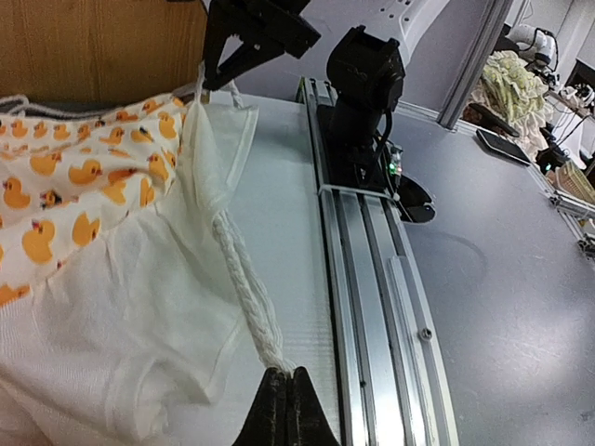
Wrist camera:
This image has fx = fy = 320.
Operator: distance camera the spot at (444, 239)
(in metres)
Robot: Approx. 0.334 metres.
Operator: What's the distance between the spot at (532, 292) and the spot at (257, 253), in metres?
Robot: Approx. 0.331 metres.
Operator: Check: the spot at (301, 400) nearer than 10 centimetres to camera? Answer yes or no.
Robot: Yes.
